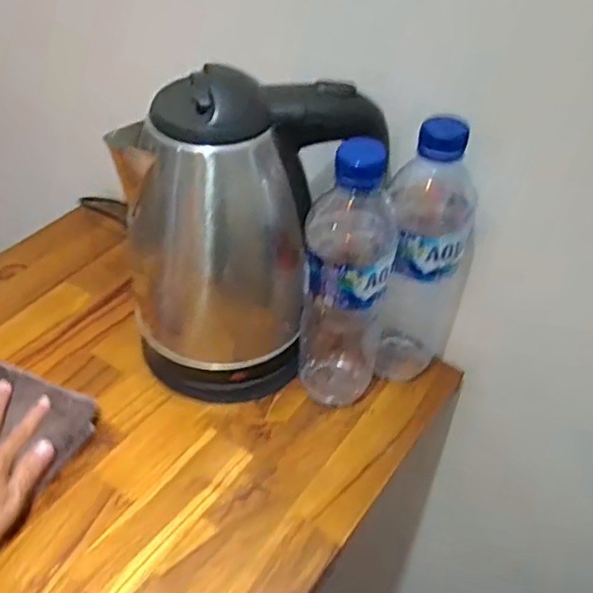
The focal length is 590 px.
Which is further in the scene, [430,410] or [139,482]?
[430,410]

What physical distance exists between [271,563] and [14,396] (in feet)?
0.87

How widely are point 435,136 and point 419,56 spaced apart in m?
0.18

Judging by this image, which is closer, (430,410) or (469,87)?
(430,410)

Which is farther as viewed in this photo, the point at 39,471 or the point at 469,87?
the point at 469,87

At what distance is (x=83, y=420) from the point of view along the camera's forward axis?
47.6cm

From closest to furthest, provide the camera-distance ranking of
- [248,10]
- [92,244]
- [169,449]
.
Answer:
1. [169,449]
2. [92,244]
3. [248,10]

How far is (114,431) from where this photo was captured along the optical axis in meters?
0.49

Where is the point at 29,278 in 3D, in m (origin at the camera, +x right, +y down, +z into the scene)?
(-0.294, -0.018, 0.637)

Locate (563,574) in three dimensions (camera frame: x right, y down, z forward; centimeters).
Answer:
(33.7, 35.2, 71.8)

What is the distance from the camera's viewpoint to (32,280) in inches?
25.05

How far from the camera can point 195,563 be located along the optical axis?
1.315ft

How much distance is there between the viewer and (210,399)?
516 millimetres

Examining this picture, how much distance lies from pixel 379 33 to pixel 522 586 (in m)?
0.68

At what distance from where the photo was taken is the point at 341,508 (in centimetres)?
43.8

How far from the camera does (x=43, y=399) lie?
48.7cm

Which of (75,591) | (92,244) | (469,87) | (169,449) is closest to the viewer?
(75,591)

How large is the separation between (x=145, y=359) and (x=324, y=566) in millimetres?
257

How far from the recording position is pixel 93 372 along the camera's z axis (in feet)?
1.77

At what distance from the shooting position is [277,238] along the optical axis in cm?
44.6

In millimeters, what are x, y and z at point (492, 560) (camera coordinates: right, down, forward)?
(274, 371, 796)

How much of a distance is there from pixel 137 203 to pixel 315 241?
0.447 ft

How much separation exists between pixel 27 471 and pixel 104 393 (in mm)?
110
